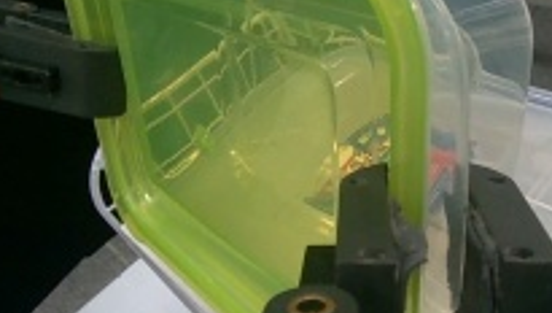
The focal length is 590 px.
<question>Based on this photo, what's the distance between the lid seen at x=410, y=109 and the surface at x=157, y=76, in cm?</question>
<answer>13.4</answer>
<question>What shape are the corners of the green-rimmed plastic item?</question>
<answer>Its corners are rounded.</answer>
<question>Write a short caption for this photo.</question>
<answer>A green-rimmed clear plastic lid by a black robot gripper.</answer>
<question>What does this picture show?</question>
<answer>A see-through lid with a bright green rim is held up near black gripper parts, with a wire rack or basket and other clear plastic items visible through and behind it.</answer>
